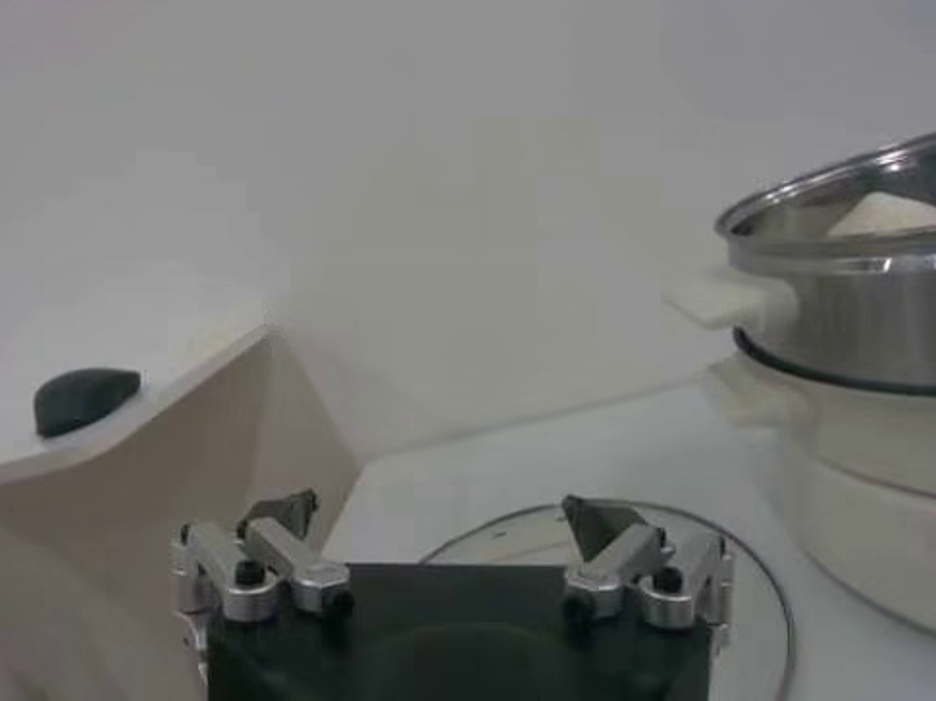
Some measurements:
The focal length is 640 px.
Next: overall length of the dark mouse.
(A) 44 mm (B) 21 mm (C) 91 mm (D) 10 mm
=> (C) 91 mm
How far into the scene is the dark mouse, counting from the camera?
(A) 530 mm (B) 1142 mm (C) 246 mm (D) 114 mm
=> (A) 530 mm
